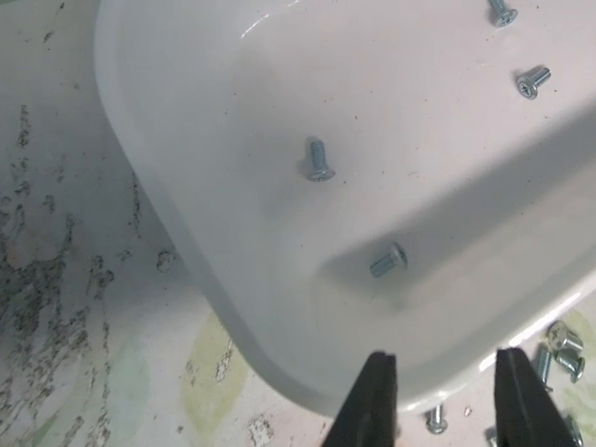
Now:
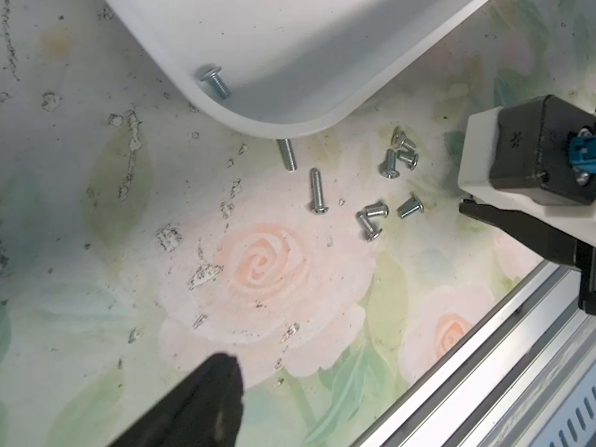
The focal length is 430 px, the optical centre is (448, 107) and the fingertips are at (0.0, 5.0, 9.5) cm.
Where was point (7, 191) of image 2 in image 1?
[117, 359]
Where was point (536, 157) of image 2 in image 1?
out of view
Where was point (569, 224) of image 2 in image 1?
out of view
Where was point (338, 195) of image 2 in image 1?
[464, 401]
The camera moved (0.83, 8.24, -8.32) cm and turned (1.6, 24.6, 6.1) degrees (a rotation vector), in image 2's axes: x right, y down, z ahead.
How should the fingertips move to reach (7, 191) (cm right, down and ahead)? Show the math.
Same point in image 1: (117, 359)
Lens distortion: small
Without the rotation = (117, 359) rotated by (-1.6, -24.6, -6.1) degrees = (-320, 626)
Disparity in y = 626 − 191 = 435 px
Pixels from centre = 626 − 107 = 519 px
Depth = (focal length × move down − pixels from centre × move ahead) ÷ disparity = (430 × 8.24 − 519 × (-8.32)) ÷ 435 = (3543.2 − (-4318.08)) ÷ 435 = 7861.28 ÷ 435 = 18.1 cm
Right of the camera ≈ -18.6 cm
Down from the camera ≈ 3.3 cm
Offset = (right, down, depth) − fingertips = (-18.6, 3.3, 18.1) − (0.0, 5.0, 9.5) = (-18.6, -1.7, 8.6) cm
Would the fingertips close on that exact spot? no
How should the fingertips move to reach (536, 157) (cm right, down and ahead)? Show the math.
Same point in image 1: out of view, so can't triangulate
Estimated depth ≈ 14.5 cm
Right of the camera = (x − centre x) × depth ÷ focal length = (536 − 448) × 14.5 ÷ 430 = 3.0 cm
Down from the camera = (y − centre y) × depth ÷ focal length = (157 − 107) × 14.5 ÷ 430 = 1.7 cm
Offset = (right, down, depth) − fingertips = (3.0, 1.7, 14.5) − (0.0, 5.0, 9.5) = (3.0, -3.3, 5.0) cm
Would the fingertips close on that exact spot? no
